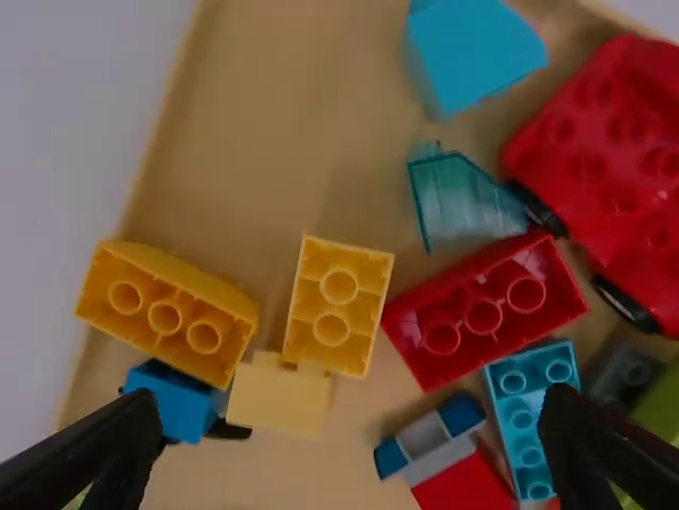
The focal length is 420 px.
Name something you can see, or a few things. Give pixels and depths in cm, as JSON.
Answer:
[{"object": "yellow brick", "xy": [337, 308], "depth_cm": 15.5}]

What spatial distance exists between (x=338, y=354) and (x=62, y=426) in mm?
150

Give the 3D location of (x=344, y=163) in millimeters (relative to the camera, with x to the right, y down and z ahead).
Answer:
(-2, -37, 161)

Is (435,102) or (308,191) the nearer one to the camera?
(435,102)

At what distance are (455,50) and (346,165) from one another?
0.057 m

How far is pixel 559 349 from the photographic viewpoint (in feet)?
0.513

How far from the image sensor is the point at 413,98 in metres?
0.153

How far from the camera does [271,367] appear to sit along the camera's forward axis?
14.9cm

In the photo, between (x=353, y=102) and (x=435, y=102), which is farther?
(x=353, y=102)

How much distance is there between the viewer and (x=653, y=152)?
12.8cm

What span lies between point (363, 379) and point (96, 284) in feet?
0.380

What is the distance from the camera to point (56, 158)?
0.170m

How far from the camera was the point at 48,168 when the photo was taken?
0.563 ft

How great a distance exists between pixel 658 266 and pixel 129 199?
0.198 m

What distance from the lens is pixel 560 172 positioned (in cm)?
13.0

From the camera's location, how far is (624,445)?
0.067 meters

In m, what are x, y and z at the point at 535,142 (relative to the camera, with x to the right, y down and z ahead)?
(0.062, -0.038, 0.136)
